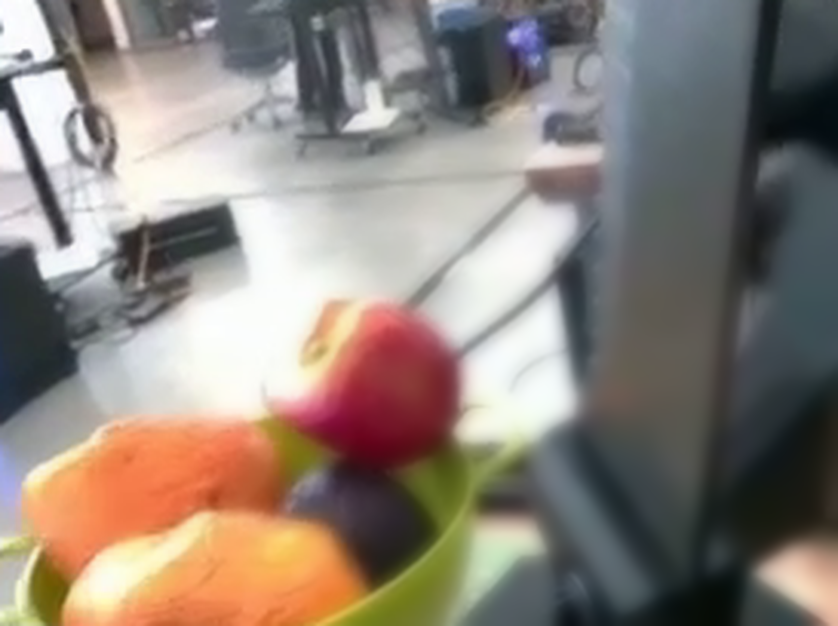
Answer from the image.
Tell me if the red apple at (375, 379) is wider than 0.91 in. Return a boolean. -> True
